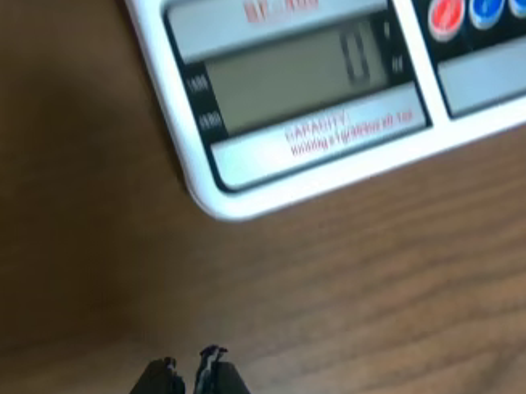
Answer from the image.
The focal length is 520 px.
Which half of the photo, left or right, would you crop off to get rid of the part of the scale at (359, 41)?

right

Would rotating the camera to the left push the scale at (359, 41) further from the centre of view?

yes

